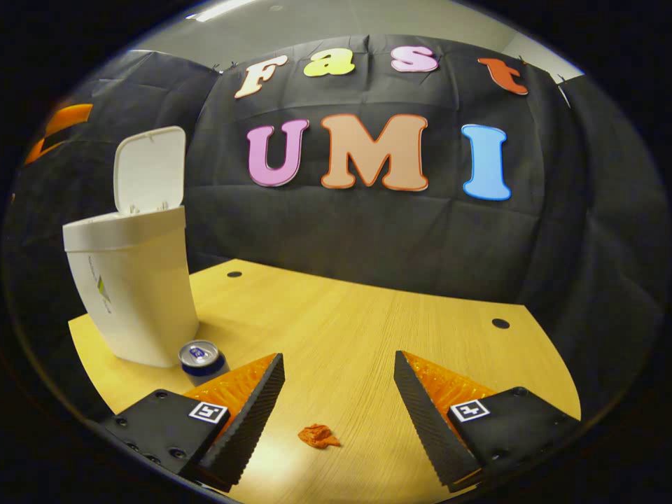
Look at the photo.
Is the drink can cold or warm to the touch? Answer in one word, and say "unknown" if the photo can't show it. Unknown
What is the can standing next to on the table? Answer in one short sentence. The can is standing next to the white bin.
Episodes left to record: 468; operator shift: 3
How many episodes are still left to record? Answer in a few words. 468 episodes
When you look at this photo, can you tell me which of the two, the table at 382,329 or the spot at 318,435, is positioned farther away from the camera that took it? The table.
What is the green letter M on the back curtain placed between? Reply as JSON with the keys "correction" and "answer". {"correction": "The letter M is orange-brown, not green.", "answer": "It is between the letters U and I."}
